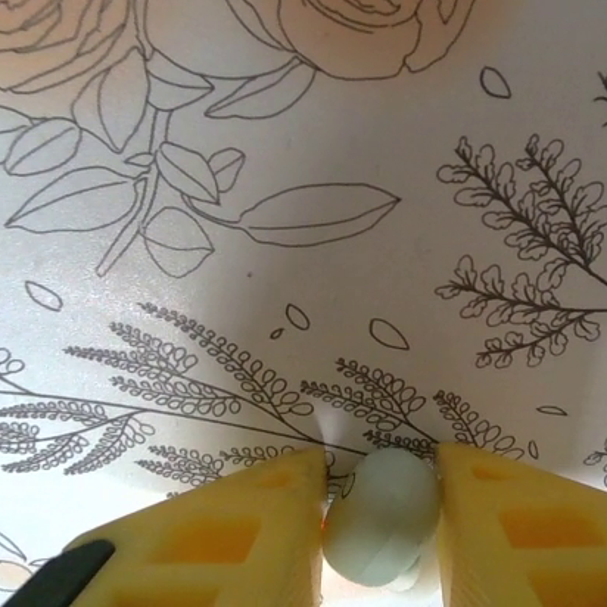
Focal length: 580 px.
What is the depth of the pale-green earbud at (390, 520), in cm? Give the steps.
Real size ≈ 1.3 cm
Edges: (345, 497), (428, 541)
Apparent size = sqrt((428 - 345)^2 + (541 - 497)^2) = 94 px
Depth = focal length * real size / apparent size = 580 * 1.3 / 94 = 8.0 cm
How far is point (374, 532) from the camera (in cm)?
8.0
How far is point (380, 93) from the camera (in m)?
0.07
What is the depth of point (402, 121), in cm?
7.1
